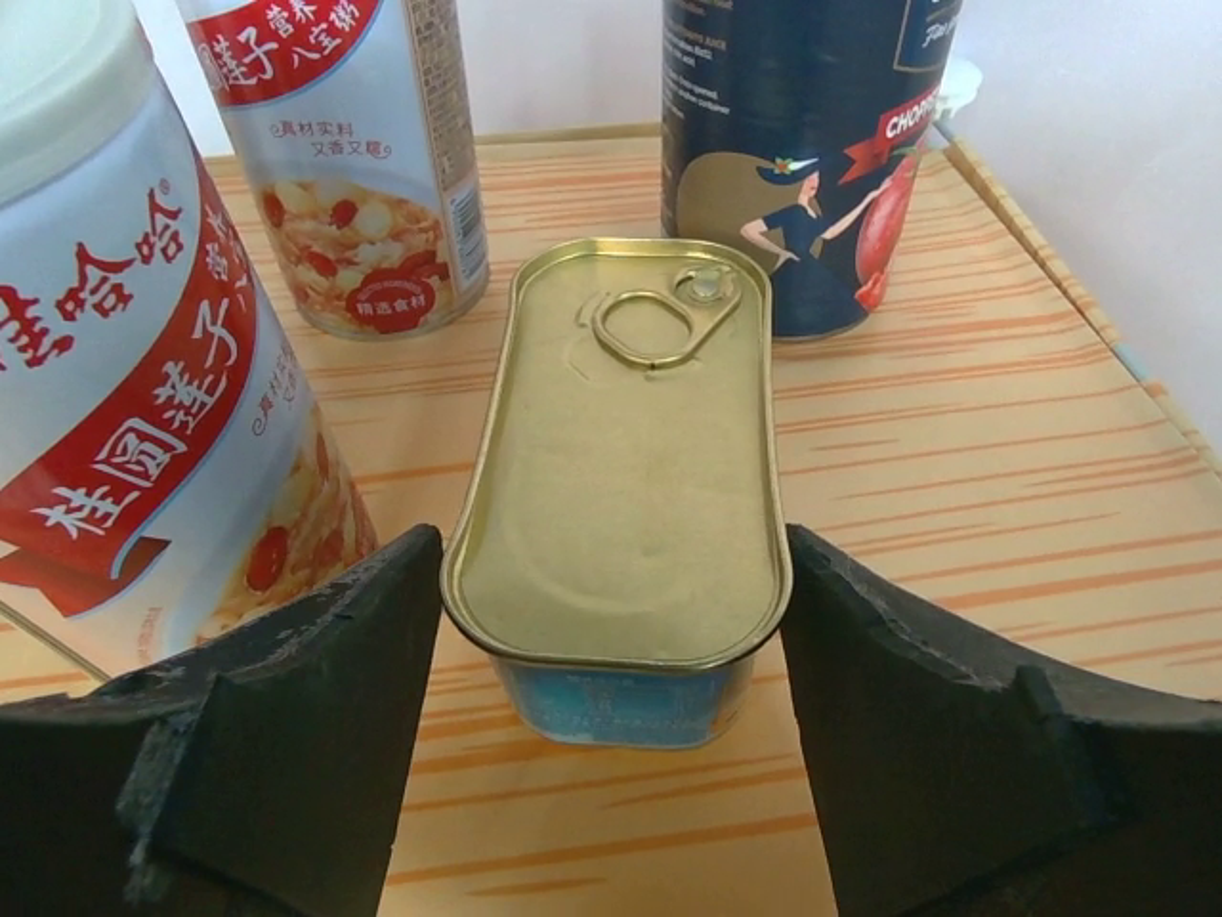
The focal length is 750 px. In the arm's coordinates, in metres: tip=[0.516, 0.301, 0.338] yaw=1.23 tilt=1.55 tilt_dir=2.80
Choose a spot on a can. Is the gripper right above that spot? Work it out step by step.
Can: at (617, 568)
Where the gripper would land: (607, 542)
Offset right in the image ≈ 0.003 m
Offset up in the image ≈ -0.018 m
Image right, in the arm's axes = (cos(yaw), sin(yaw)) = (cos(1.23), sin(1.23)) = (0.334, 0.942)
Image up, in the arm's axes = (-sin(yaw), cos(yaw)) = (-0.942, 0.334)
Move = offset right × image right + offset up × image up = 0.003 × (0.334, 0.942) + (-0.018) × (-0.942, 0.334) = (0.018, -0.003) m
Target = tip + move = (0.516, 0.301) + (0.018, -0.003) = (0.534, 0.298) m
Distance to move = √(0.018² + (-0.003)²) = 0.018 m
Lined up (within 0.02 m)? 0.018 < 0.02, so yes
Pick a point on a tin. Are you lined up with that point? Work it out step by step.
Tin: at (799, 100)
Where the gripper would land: (607, 542)
Offset right in the image ≈ 0.047 m
Offset up in the image ≈ 0.093 m
Image right, in the arm's axes = (cos(yaw), sin(yaw)) = (cos(1.23), sin(1.23)) = (0.334, 0.942)
Image up, in the arm's axes = (-sin(yaw), cos(yaw)) = (-0.942, 0.334)
Move = offset right × image right + offset up × image up = 0.047 × (0.334, 0.942) + 0.093 × (-0.942, 0.334) = (-0.072, 0.075) m
Target = tip + move = (0.516, 0.301) + (-0.072, 0.075) = (0.444, 0.376) m
Distance to move = √((-0.072)² + 0.075²) = 0.104 m
Lined up (within 0.02 m)? 0.104 ≥ 0.02, so no
